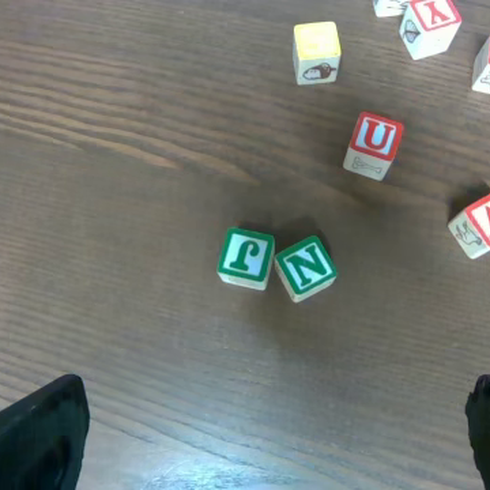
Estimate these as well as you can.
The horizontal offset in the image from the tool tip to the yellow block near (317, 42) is 31mm right.
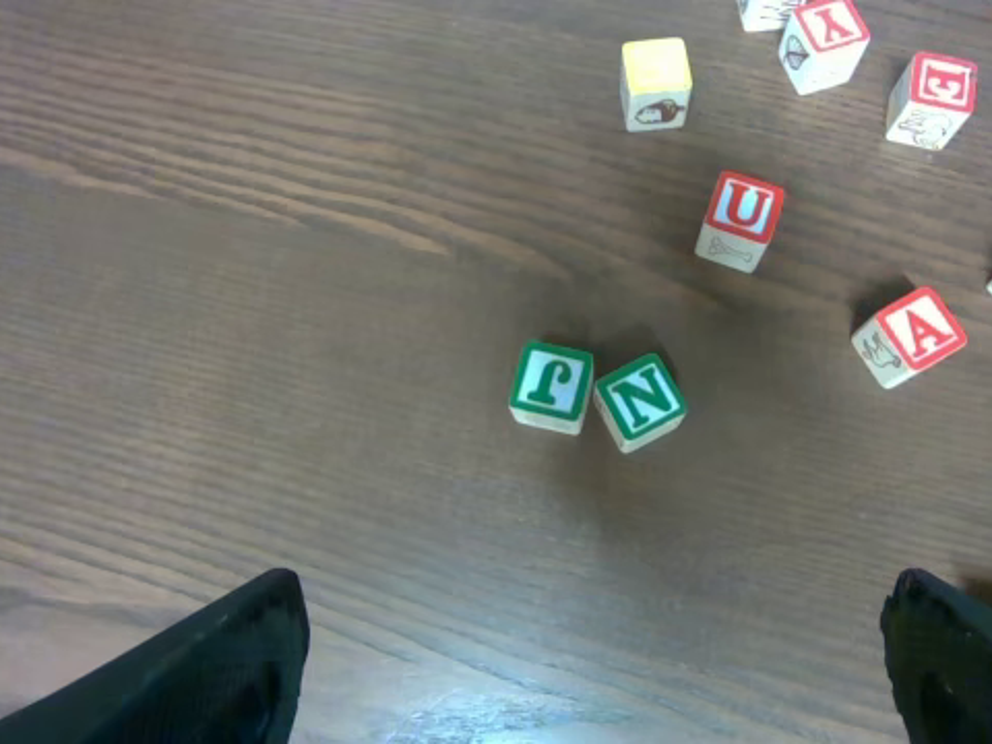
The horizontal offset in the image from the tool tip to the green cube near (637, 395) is 20mm right.
